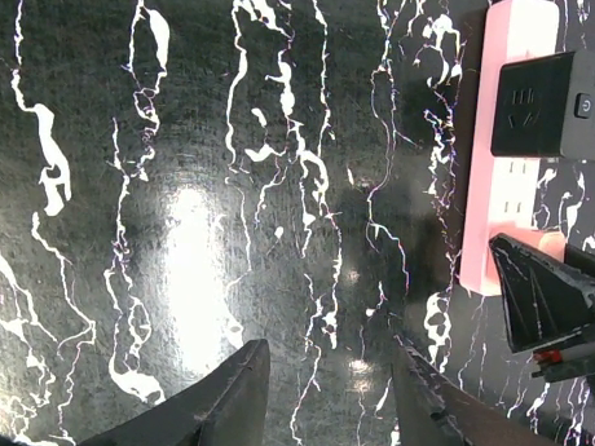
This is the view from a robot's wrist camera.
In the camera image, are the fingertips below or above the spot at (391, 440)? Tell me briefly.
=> In the camera image, the fingertips are above the spot at (391, 440).
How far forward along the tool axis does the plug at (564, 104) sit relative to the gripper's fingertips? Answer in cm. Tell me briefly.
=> Close to 18.2 cm.
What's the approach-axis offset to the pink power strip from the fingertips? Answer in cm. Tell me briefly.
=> The pink power strip: 26.2 cm.
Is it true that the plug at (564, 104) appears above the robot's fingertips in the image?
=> Yes.
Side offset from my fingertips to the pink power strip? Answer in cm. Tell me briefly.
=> Around 12.0 cm right.
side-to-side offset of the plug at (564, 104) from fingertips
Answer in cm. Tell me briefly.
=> 12.9 cm right, roughly.
